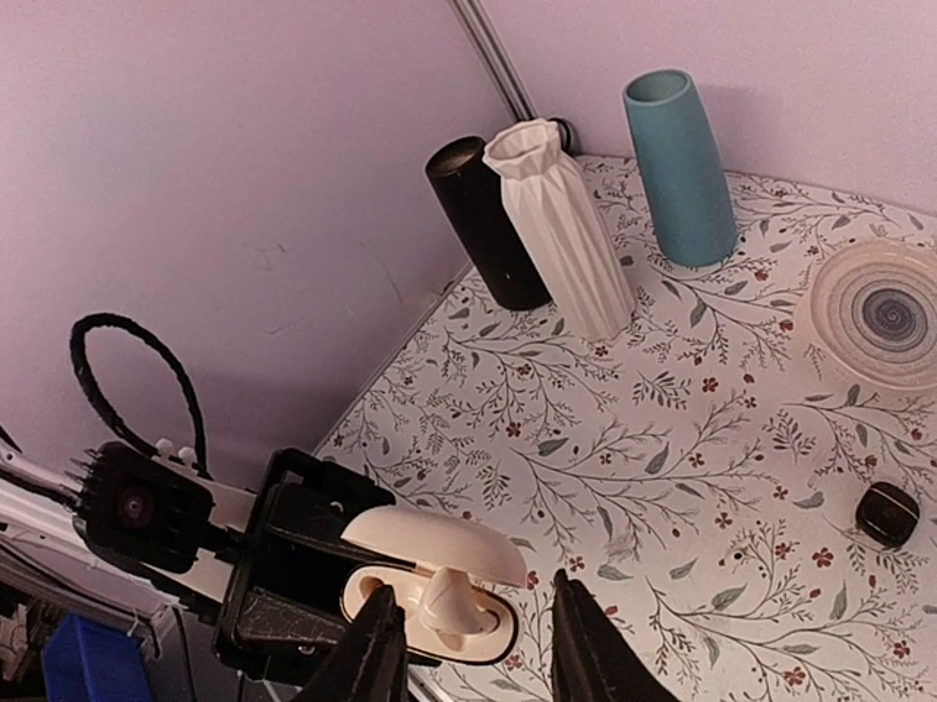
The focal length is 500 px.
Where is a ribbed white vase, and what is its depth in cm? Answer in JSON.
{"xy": [551, 211], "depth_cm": 41.0}
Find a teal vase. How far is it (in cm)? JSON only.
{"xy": [671, 135], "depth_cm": 40.6}
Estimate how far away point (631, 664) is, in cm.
6.1
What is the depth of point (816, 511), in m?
0.33
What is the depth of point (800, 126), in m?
0.46
